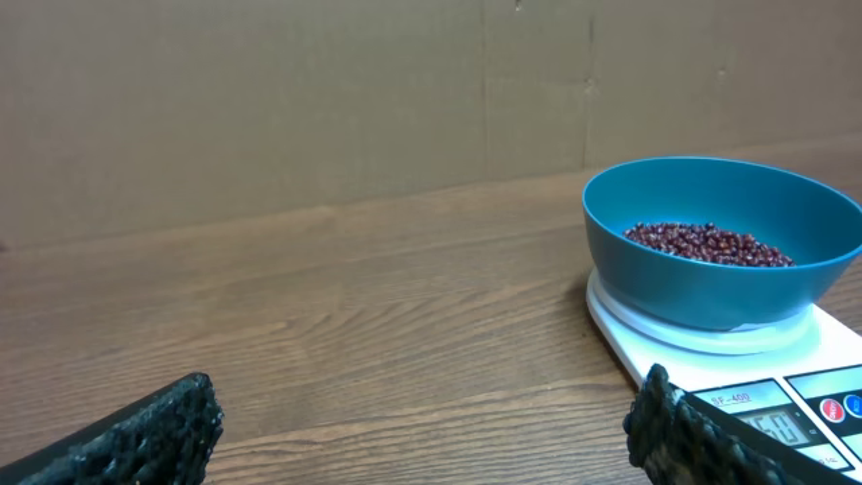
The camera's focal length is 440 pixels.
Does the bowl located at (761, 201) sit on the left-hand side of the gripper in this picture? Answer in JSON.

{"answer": false}

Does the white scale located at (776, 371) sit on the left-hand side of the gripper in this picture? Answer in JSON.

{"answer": false}

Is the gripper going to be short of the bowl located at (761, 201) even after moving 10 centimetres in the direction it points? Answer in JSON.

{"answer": true}

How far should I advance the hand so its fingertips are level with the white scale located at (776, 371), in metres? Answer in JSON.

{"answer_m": 0.14}

